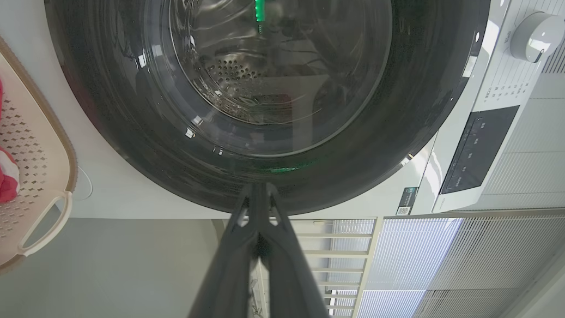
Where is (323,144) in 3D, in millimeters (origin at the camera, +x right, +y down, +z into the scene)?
(57, -21, 385)

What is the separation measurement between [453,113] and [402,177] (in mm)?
118

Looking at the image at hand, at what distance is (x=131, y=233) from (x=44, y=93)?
0.56 metres

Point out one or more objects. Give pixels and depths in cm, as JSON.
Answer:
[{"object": "door", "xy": [89, 93], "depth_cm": 30.6}, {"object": "basket", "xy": [46, 137], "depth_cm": 36.9}]

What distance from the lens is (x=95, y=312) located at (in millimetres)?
618

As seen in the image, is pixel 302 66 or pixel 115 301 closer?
pixel 302 66

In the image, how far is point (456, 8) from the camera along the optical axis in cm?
27.3

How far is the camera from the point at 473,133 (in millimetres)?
399

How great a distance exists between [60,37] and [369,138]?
0.40 meters

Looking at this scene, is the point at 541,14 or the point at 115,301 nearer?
the point at 541,14

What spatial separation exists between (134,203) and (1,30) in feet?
1.06

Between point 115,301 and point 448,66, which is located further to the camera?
point 115,301

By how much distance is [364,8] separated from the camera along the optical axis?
0.31 metres

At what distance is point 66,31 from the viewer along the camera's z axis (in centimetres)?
26.6

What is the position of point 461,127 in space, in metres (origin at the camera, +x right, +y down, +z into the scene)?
(0.248, -0.044, 0.391)

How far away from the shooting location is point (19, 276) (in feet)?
1.39

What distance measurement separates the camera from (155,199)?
0.47 metres

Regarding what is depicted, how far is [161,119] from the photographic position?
0.35 metres
